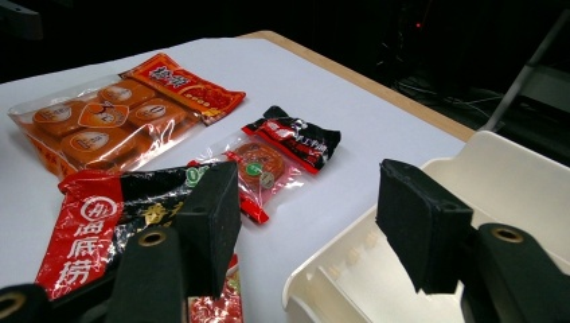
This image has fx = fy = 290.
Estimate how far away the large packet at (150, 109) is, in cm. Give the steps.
Actual span ≈ 24.1 cm
Opposite edges: (36, 151), (217, 85)
Span in the image = √((217 − 36)² + (151 − 85)²) = 193 px
Depth = focal length × actual span ÷ span in the image = 290 × 24.1 ÷ 193 = 36.2 cm
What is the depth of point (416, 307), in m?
0.230
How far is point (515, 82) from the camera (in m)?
1.352
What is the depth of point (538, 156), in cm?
23.2
